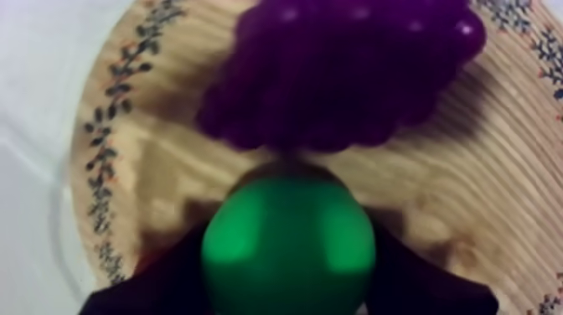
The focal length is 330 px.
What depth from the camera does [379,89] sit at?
0.098 metres

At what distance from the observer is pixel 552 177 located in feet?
0.413

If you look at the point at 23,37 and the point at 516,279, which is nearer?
the point at 516,279

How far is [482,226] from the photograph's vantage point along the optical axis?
144 mm

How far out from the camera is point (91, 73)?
0.160 m

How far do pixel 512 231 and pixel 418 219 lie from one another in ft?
0.189

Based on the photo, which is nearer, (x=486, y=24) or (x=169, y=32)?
(x=486, y=24)

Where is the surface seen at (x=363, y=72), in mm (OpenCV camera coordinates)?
(25, -27, 95)

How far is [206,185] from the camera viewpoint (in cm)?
17.0

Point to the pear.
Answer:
(287, 244)

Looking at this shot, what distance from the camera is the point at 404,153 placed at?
5.70 inches

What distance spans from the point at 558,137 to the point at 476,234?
0.069 meters

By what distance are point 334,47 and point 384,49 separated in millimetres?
15

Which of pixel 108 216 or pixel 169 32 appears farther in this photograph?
pixel 108 216

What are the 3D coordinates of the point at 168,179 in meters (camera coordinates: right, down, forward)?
(-0.062, 0.011, 0.171)

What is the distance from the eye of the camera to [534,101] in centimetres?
12.1

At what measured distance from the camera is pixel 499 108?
5.08 inches

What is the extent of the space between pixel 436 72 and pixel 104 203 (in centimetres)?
18.8
